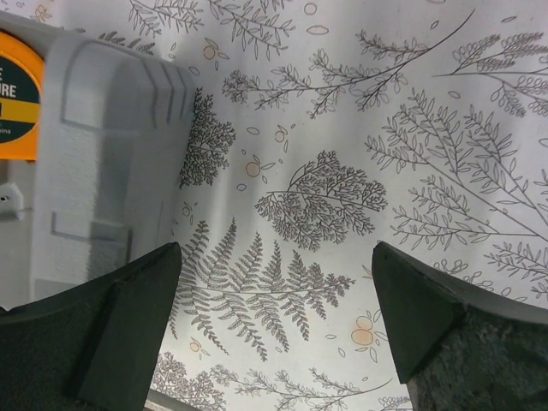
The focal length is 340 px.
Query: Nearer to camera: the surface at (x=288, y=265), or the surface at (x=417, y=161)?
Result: the surface at (x=417, y=161)
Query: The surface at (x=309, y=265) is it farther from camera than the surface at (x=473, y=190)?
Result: yes
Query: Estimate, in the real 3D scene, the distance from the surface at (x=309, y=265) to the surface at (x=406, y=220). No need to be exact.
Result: ~62 mm
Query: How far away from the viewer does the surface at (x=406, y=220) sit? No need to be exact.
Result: ~180 mm
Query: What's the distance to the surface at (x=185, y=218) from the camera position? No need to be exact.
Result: ~225 mm
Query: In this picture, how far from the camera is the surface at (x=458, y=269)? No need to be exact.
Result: ~177 mm
